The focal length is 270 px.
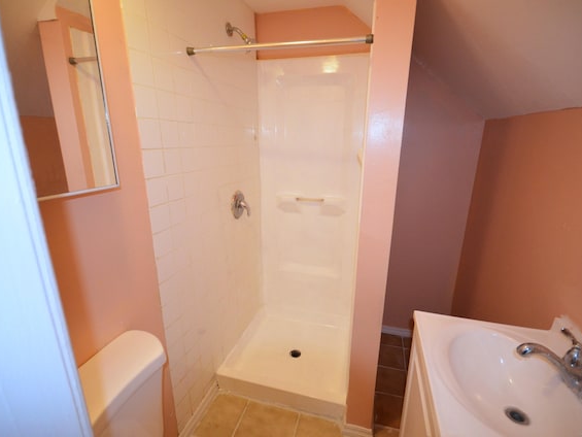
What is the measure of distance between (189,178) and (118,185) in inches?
15.9

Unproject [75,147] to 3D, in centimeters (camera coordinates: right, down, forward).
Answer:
(-62, -20, 76)

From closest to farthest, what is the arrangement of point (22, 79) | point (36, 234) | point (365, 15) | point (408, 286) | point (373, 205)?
point (36, 234) < point (22, 79) < point (373, 205) < point (365, 15) < point (408, 286)

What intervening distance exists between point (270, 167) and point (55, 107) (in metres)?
1.52

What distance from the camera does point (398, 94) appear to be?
1033 millimetres

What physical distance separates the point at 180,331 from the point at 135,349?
0.42 m

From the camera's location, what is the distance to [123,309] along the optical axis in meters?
0.98

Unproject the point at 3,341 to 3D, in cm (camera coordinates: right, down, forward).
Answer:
(-40, 17, 36)

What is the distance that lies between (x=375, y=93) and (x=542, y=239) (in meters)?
0.88

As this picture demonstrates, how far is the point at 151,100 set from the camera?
1.05 meters

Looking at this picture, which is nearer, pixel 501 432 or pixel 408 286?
pixel 501 432

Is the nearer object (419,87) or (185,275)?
(185,275)

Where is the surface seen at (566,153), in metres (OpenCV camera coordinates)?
(1.00, -0.24, 1.01)

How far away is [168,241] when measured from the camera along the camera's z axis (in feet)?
3.89

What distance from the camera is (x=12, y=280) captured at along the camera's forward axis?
0.34 m

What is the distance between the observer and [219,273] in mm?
1652

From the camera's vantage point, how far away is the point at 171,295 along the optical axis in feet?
4.03

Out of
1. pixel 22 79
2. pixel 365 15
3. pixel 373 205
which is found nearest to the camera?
pixel 22 79

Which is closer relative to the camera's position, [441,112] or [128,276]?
[128,276]

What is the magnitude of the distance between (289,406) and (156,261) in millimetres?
1192

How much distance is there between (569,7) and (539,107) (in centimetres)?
64

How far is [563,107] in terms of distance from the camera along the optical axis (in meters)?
1.03

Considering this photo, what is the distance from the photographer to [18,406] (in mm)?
388
